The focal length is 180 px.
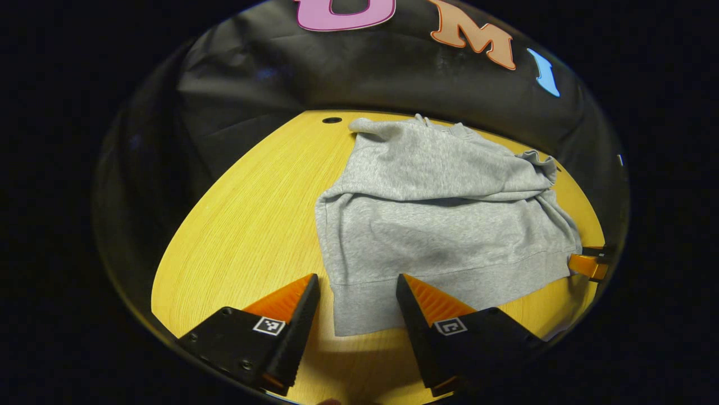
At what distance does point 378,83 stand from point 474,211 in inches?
18.04

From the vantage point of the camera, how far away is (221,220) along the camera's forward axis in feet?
0.667

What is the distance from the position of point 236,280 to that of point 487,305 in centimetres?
26.5

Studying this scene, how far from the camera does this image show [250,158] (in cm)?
31.6

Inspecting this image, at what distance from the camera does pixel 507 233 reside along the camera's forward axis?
17.3 cm

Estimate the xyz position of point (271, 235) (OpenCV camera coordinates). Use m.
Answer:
(-0.103, 0.041, 0.191)

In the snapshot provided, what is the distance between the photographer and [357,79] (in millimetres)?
396

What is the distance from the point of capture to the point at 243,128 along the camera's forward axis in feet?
1.571

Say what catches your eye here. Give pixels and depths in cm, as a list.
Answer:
- yellow wooden table (252, 225): 20.0 cm
- grey sweatshirt (438, 225): 19.1 cm
- black cloth wall (359, 79): 39.6 cm

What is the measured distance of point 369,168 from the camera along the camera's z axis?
0.774ft

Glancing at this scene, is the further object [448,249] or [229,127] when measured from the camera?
[229,127]

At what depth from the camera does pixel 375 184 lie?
22.2cm

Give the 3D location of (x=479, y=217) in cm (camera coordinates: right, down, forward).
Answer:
(15.5, 1.8, 19.4)

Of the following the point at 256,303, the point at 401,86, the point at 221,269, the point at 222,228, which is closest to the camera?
the point at 256,303

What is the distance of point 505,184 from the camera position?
0.203m

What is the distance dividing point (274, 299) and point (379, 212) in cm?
15.0

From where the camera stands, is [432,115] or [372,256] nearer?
[372,256]

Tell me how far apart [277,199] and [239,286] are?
0.462ft
